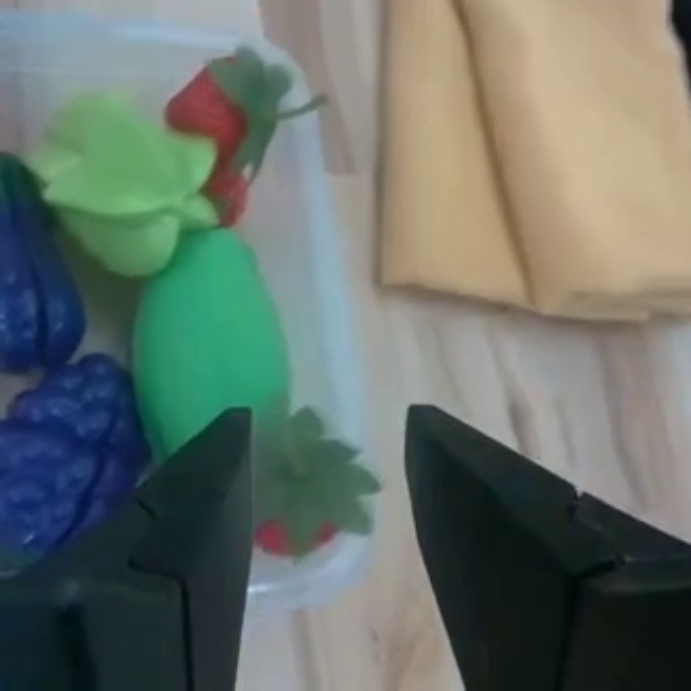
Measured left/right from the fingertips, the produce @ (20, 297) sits 8 centimetres to the left.
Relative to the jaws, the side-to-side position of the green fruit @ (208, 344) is 3 centimetres to the left.
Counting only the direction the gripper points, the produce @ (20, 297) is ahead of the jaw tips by 8 centimetres.
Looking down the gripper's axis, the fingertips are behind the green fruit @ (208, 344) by 8 centimetres.
